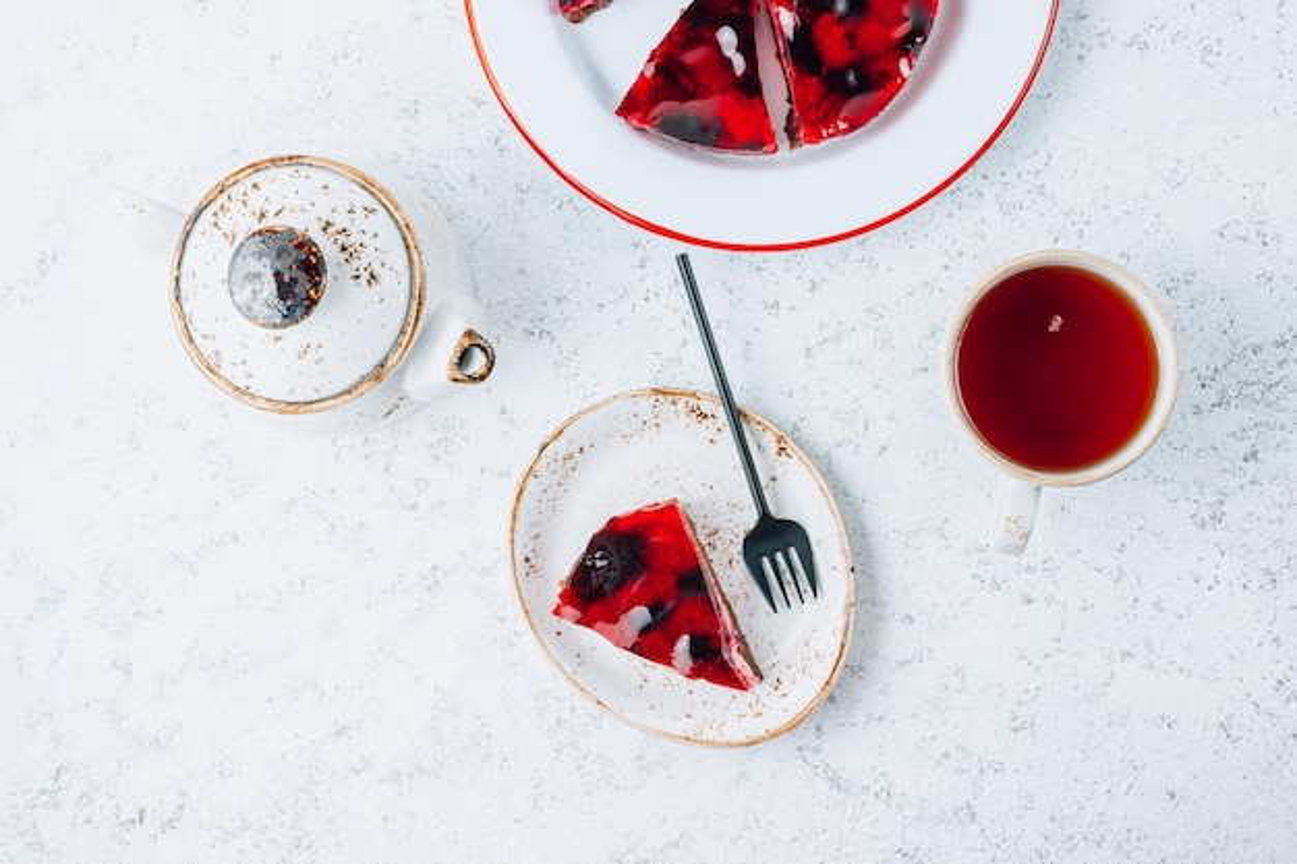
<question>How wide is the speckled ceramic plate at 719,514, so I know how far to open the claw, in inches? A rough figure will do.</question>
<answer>That'd be about 5in.</answer>
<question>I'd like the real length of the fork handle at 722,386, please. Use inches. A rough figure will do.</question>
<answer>5in.</answer>
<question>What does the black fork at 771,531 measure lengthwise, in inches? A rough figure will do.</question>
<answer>Best guess, 6in.</answer>
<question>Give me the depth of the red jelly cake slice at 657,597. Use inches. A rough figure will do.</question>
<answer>About 31in from the camera.</answer>
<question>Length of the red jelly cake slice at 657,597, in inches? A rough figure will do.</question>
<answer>Somewhere around 4in.</answer>
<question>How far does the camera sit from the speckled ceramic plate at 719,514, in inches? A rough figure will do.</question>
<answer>32in.</answer>
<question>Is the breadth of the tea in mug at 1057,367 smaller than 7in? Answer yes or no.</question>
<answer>Yes</answer>
